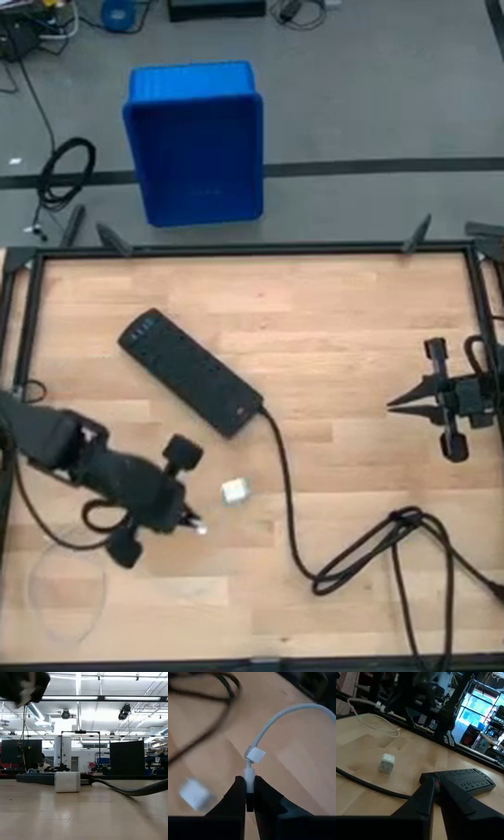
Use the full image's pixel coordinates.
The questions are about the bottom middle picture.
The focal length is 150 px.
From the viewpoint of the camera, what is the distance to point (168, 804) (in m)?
0.240

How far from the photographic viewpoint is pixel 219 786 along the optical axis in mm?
247

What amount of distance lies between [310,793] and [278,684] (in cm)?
22.7

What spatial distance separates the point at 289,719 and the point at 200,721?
176 millimetres

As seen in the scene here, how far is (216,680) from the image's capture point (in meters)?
0.348

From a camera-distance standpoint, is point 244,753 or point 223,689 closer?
point 244,753

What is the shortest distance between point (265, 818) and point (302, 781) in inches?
7.38

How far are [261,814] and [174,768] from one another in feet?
0.784

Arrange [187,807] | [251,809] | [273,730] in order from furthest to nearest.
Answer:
1. [273,730]
2. [187,807]
3. [251,809]

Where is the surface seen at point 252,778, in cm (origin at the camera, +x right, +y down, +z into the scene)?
(0.0, 1.5, 10.0)

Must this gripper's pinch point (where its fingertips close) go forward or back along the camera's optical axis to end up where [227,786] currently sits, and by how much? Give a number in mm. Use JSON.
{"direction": "forward", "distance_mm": 137}

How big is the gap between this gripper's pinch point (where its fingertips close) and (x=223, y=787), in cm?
14.7

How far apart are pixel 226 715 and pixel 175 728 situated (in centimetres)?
11.0

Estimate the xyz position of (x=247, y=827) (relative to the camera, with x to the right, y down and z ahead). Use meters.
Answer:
(-0.007, 0.105, 0.221)

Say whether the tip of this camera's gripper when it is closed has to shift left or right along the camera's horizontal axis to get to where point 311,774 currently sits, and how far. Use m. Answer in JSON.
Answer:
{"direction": "right", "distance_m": 0.095}

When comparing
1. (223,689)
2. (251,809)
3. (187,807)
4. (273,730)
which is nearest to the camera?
(251,809)

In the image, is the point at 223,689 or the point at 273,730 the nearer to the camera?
the point at 273,730

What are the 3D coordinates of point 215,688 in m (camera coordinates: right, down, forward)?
(-0.083, -0.153, 0.336)

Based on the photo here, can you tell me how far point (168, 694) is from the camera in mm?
344

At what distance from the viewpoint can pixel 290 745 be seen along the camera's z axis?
0.269 metres

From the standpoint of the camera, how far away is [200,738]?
28.5cm

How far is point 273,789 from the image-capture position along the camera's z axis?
8.5cm

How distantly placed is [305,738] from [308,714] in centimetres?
5.2

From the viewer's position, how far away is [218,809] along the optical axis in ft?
0.199

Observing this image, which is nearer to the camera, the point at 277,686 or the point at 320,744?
the point at 320,744

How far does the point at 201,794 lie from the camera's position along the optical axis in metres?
0.211

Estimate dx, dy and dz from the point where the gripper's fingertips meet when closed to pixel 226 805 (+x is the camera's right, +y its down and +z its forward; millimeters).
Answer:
(-7, 1, -45)
